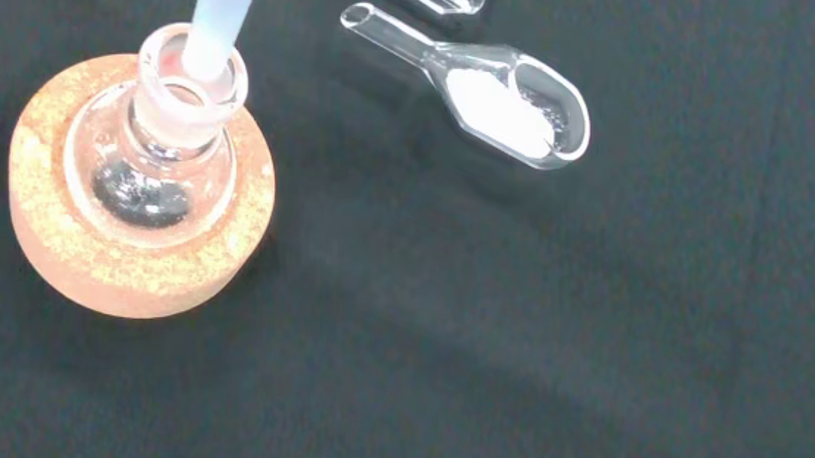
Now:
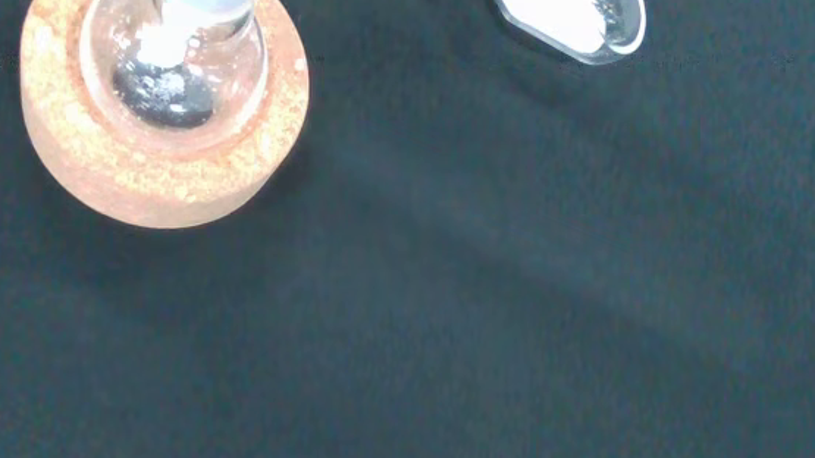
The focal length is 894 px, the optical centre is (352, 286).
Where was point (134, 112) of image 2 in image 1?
[112, 212]
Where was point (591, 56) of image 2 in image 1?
[540, 162]
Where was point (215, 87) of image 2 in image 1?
[187, 190]
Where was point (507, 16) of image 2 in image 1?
[462, 125]
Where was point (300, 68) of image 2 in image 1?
[267, 173]
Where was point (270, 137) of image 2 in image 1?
[238, 235]
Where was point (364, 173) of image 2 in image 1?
[329, 268]
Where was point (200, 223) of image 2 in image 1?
[171, 314]
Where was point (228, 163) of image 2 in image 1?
[197, 259]
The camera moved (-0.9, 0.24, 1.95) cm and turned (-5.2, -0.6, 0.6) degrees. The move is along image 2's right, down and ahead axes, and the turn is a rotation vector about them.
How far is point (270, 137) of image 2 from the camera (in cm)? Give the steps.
Match in image 1: (238, 235)
Lens distortion: small
With the camera's turn undone = (238, 235) rotated by (5.2, 0.6, -0.6) degrees = (246, 154)
Parallax in x = 246 − 270 = -24 px
Pixels from centre = 246 − 352 = -106 px
Depth = (focal length × move right − pixels from centre × move ahead) ÷ parallax = (894 × (-0.9) − (-106) × 1.95) ÷ (-24) = (-804.6 − (-206.7)) ÷ (-24) = -597.9 ÷ (-24) = 24.9 cm
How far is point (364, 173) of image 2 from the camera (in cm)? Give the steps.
Match in image 1: (329, 268)
Lens distortion: small
With the camera's turn undone = (329, 268) rotated by (5.2, 0.6, -0.6) degrees = (338, 187)
Parallax in x = 338 − 364 = -26 px
Pixels from centre = 338 − 352 = -14 px
Depth = (focal length × move right − pixels from centre × move ahead) ÷ parallax = (894 × (-0.9) − (-14) × 1.95) ÷ (-26) = (-804.6 − (-27.3)) ÷ (-26) = -777.3 ÷ (-26) = 29.9 cm
